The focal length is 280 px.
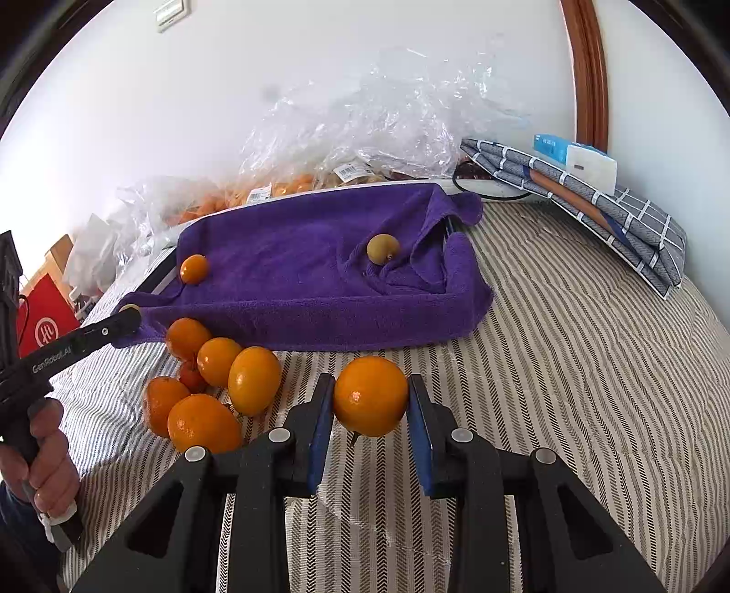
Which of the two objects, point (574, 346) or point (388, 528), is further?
point (574, 346)

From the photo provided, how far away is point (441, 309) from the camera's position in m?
0.153

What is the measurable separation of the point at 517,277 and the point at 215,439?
0.240 meters

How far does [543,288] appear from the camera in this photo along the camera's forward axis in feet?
0.644

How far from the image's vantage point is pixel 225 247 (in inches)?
12.86

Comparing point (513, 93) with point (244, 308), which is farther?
point (513, 93)

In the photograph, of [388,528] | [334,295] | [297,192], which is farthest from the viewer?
[297,192]

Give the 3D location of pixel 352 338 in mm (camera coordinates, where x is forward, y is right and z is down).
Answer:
(170, -11, 17)

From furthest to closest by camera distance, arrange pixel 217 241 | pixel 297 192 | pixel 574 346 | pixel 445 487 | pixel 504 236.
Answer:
pixel 297 192 > pixel 217 241 > pixel 504 236 > pixel 574 346 > pixel 445 487

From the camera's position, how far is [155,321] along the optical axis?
0.654 feet

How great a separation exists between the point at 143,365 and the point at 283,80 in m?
0.486

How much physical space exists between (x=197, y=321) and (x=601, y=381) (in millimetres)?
279

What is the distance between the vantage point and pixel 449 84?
0.237 metres

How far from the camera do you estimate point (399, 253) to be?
23.3cm

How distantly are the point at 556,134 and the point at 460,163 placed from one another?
0.313 m

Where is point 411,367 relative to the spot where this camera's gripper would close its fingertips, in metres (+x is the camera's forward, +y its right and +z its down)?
(0.034, 0.023, -0.003)

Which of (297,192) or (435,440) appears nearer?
(435,440)

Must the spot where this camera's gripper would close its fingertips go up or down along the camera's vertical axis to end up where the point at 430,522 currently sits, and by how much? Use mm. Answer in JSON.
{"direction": "down", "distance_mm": 58}

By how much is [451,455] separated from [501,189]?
1.094 feet

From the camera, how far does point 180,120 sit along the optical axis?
37.6 centimetres

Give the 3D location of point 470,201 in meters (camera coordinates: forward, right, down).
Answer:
(0.280, 0.111, -0.120)

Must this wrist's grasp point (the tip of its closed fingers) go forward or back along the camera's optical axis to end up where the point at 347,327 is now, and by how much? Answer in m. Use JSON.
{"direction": "forward", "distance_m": 0.037}

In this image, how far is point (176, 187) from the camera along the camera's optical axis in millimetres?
375

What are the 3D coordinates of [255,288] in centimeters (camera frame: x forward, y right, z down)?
(24.5, -10.6, -2.0)

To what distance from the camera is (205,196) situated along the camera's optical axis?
1.467 ft

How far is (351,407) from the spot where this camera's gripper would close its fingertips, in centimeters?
2.9

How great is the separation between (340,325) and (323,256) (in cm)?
11.6
